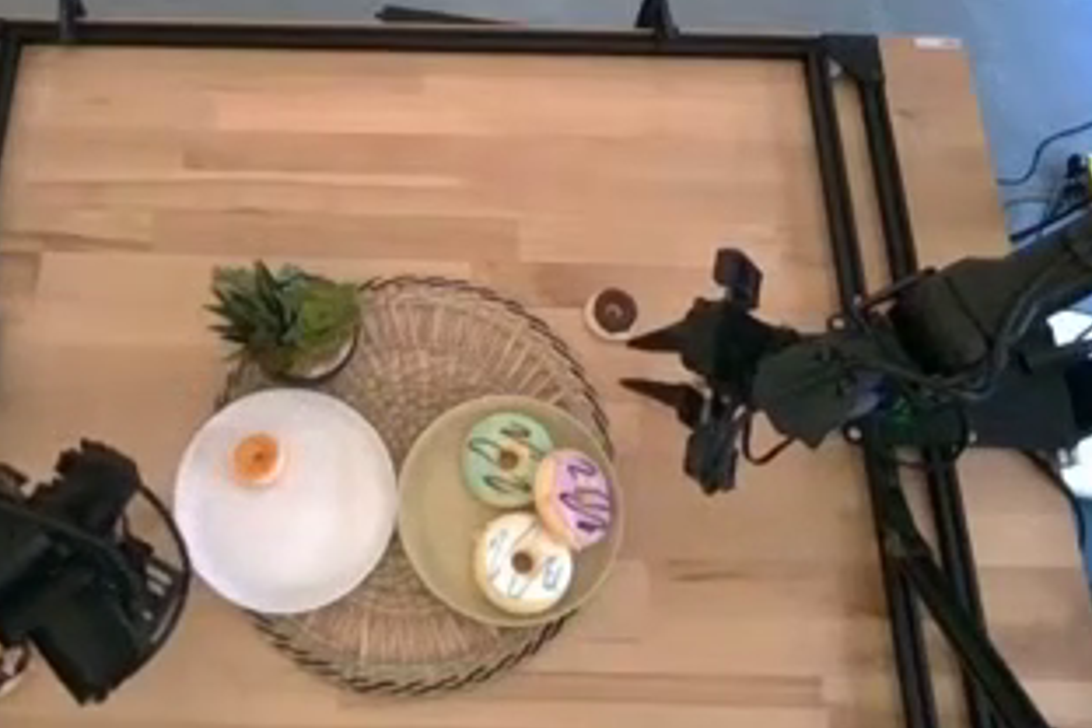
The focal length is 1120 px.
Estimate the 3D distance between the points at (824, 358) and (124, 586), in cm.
53.9
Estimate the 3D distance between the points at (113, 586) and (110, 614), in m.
0.105
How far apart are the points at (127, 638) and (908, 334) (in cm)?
56.8
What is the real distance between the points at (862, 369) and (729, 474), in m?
0.159
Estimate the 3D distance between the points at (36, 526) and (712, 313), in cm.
48.0
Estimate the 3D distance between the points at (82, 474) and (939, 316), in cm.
62.5
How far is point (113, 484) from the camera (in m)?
0.850
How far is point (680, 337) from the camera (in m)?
0.886
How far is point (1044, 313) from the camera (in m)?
0.863
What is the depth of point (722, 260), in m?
0.870
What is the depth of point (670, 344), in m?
0.902
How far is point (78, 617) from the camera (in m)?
0.736
